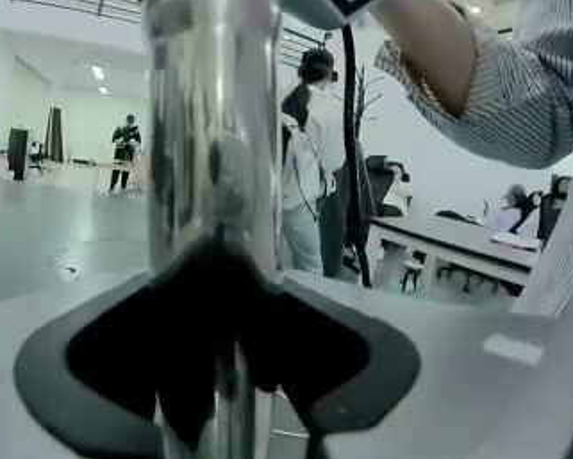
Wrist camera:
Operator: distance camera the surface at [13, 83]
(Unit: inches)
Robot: Approximately 118.4 inches.
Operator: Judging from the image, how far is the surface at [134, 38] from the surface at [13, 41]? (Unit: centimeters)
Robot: The distance is about 239.9 centimeters.
